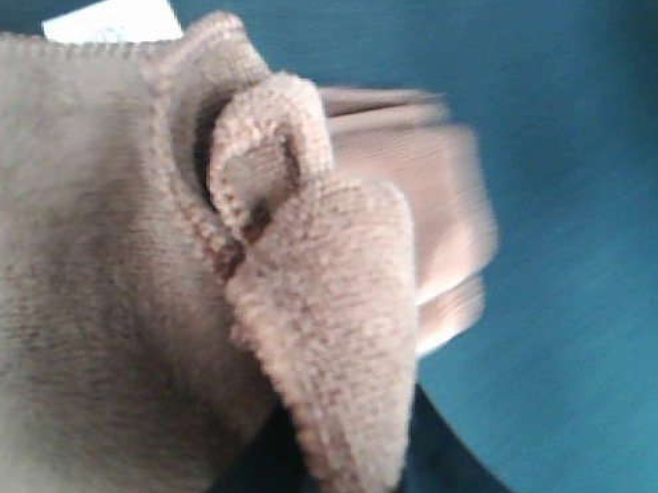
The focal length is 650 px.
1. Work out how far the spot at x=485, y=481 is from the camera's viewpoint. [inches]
3 inches
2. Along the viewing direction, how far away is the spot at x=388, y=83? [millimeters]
252 millimeters
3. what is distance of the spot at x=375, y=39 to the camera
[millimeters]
251 millimeters
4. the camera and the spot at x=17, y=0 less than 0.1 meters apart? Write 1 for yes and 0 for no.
0
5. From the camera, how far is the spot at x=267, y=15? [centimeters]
23 centimeters
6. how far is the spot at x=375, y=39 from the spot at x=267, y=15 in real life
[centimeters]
5 centimeters
